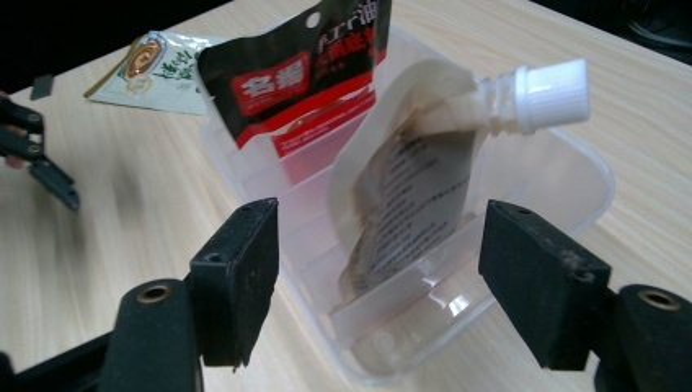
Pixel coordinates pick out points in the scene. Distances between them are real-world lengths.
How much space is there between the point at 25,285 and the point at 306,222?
223mm

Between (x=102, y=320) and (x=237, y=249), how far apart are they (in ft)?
0.771

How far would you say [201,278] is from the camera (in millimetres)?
67

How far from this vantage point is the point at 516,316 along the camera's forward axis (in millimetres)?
85

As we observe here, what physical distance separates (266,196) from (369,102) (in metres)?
0.091

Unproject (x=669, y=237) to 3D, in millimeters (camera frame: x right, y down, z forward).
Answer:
(209, 27, 227)

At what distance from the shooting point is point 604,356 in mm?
65

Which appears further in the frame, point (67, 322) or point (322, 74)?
point (67, 322)

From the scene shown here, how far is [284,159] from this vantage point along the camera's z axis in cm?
22.0

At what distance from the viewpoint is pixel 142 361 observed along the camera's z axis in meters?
0.050

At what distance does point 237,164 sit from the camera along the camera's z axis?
0.230m

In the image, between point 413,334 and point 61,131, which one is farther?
point 61,131

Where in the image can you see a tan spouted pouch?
[408,195]

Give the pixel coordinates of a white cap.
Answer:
(555, 92)

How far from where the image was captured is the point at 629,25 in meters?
1.343

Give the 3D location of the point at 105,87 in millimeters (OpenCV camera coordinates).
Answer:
(-273, -123, 400)

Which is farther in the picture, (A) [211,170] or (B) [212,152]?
(A) [211,170]

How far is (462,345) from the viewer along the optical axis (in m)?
0.205

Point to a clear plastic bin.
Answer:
(572, 175)

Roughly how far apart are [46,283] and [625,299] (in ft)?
1.128
